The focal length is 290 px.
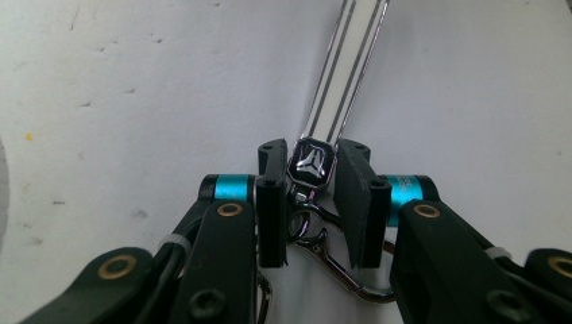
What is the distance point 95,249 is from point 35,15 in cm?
11.9

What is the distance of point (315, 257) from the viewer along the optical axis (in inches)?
4.07

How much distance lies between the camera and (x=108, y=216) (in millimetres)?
109

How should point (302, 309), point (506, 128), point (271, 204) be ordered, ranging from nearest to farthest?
point (271, 204) → point (302, 309) → point (506, 128)

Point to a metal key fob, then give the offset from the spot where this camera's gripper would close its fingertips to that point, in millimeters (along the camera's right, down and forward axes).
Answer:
[341, 74], offset (10, -37, -13)

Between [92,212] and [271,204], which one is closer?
[271,204]

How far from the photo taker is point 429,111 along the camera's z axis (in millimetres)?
123

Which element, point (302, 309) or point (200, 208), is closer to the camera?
point (200, 208)

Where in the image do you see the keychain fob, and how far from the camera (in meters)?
[310, 164], 0.096 meters

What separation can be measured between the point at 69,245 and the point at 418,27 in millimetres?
173

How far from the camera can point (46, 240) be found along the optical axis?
0.348 ft

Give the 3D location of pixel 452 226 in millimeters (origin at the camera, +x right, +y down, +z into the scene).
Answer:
(37, 14, 65)

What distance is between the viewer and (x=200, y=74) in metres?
0.129

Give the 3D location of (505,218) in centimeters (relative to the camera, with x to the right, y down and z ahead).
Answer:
(8.2, 2.1, 10.9)

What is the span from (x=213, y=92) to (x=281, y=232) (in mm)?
74

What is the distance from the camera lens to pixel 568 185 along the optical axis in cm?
11.3

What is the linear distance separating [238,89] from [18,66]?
0.100m

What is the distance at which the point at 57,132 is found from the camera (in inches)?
4.72

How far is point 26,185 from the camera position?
113mm
